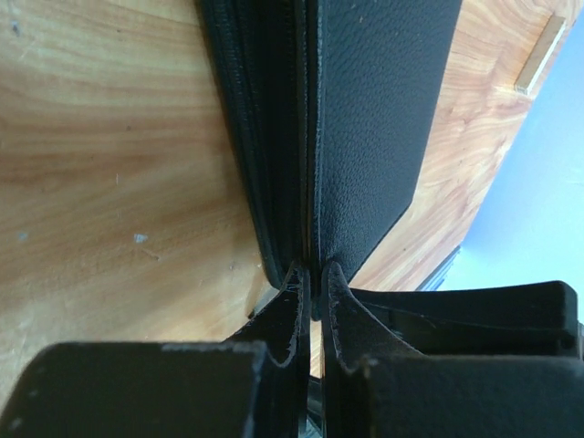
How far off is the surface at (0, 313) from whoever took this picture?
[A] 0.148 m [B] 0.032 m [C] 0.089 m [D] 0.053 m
[C]
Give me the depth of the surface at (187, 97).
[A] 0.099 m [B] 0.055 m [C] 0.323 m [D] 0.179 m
[A]
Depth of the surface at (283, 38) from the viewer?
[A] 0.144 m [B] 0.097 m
[B]
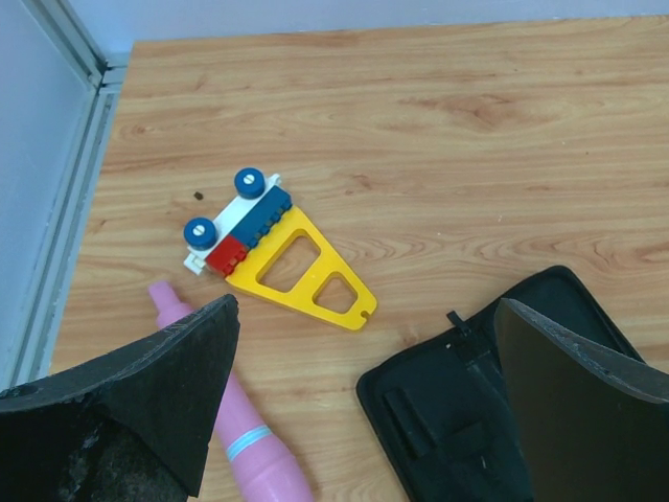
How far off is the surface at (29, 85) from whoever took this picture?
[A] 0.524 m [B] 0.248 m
[A]
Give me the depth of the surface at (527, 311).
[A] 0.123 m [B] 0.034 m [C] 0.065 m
[A]
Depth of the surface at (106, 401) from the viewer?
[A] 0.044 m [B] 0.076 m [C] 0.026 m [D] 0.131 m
[B]
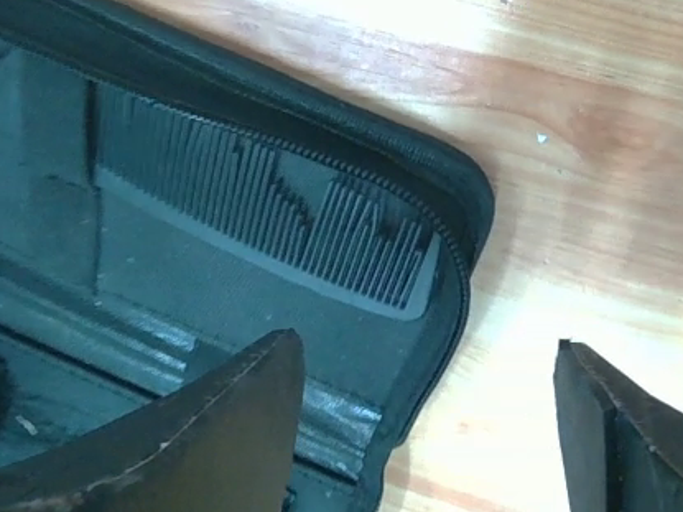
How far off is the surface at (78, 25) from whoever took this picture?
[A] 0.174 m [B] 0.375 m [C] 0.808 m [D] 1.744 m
[A]
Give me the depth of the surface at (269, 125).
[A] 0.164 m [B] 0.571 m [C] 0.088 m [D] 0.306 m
[A]
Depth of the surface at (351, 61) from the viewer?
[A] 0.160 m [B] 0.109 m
[A]
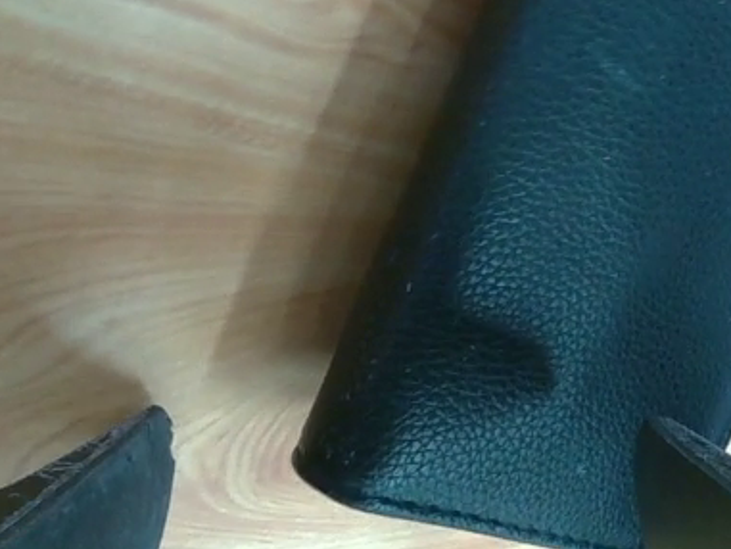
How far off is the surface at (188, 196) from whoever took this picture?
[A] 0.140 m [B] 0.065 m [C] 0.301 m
[A]
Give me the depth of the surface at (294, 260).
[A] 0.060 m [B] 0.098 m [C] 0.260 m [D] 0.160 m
[D]
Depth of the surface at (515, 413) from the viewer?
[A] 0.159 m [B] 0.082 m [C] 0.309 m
[A]
